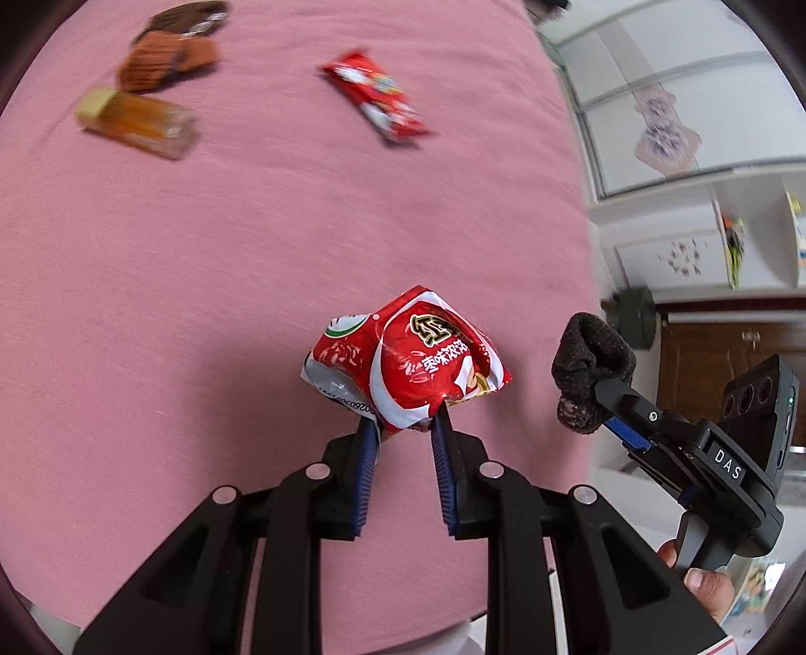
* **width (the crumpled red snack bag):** 2.4 inches
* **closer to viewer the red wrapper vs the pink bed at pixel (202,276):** The pink bed
